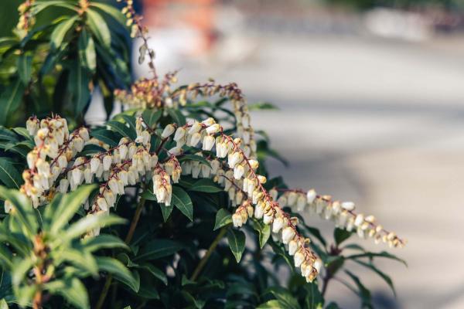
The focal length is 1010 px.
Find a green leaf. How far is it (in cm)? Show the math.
Position in the image: (90, 225)
Endpoints: (60, 238), (124, 219)
Span in the image = √((124 - 60)² + (238 - 219)²) = 67 px
Real span ≈ 2.8 cm
Distance from the camera = focal length · real span / span in the image = 1010 · 2.8 / 67 = 42.2 cm
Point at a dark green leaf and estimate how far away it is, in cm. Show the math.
Position in the image: (377, 255)
Endpoints: (345, 256), (405, 261)
Span in the image = √((405 - 345)² + (261 - 256)²) = 60 px
Real span ≈ 3.5 cm
Distance from the camera = focal length · real span / span in the image = 1010 · 3.5 / 60 = 58.9 cm
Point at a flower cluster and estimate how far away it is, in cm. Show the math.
Position in the image: (169, 171)
Endpoints: (36, 144), (401, 242)
Span in the image = √((401 - 36)² + (242 - 144)²) = 378 px
Real span ≈ 18.8 cm
Distance from the camera = focal length · real span / span in the image = 1010 · 18.8 / 378 = 50.2 cm
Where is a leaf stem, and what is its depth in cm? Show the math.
Position in the image: (208, 253)
Endpoints: (191, 280), (225, 227)
Span in the image = √((225 - 191)² + (280 - 227)²) = 63 px
Real span ≈ 3.5 cm
Distance from the camera = focal length · real span / span in the image = 1010 · 3.5 / 63 = 56.1 cm
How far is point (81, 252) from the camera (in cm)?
42.3
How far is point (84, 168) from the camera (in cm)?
49.7
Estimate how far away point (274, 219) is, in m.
0.501
